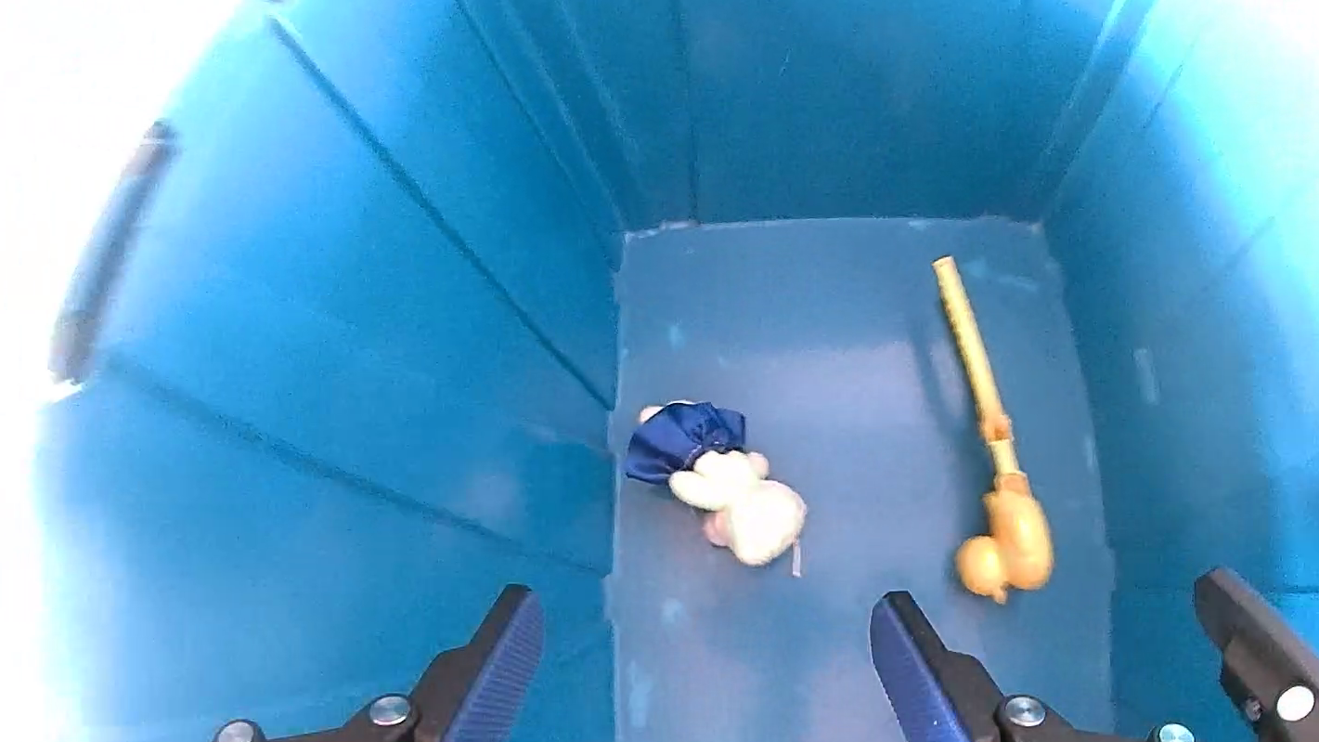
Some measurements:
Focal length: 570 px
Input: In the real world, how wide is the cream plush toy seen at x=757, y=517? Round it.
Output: around 5 cm
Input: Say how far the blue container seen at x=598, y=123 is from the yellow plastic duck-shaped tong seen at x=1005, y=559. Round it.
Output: around 33 cm
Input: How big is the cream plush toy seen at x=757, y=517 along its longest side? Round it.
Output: around 6 cm
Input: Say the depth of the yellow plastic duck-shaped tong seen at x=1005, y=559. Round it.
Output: around 27 cm
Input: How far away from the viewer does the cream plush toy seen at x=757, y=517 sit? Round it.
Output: around 28 cm
